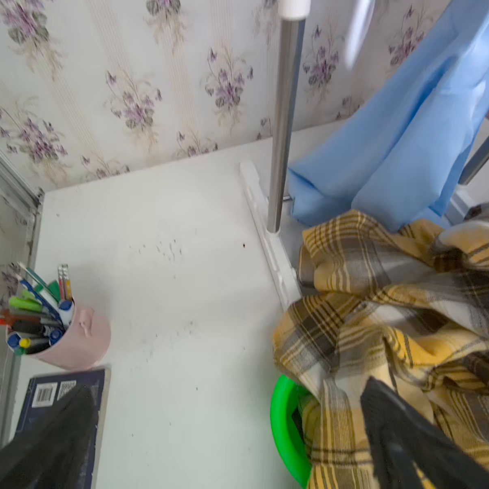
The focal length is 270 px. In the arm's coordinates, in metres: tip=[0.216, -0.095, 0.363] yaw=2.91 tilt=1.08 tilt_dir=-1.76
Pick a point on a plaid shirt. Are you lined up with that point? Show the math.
Plaid shirt: at (479, 314)
Spot straight below the gripper: (251, 433)
Error right in the image ≈ 0.230 m
Error up in the image ≈ 0.084 m
Image right, in the arm's axes = (cos(yaw), sin(yaw)) = (cos(2.91), sin(2.91)) = (-0.973, 0.230)
Image up, in the arm's axes = (-sin(yaw), cos(yaw)) = (-0.230, -0.973)
Move = error right × image right + error up × image up = 0.230 × (-0.973, 0.230) + 0.084 × (-0.230, -0.973) = (-0.243, -0.029) m
Goal = tip + move = (0.216, -0.095) + (-0.243, -0.029) = (-0.027, -0.124) m
Length of the move = √((-0.243)² + (-0.029)²) = 0.245 m
Lined up (within 0.02 m)? 0.245 ≥ 0.02, so no
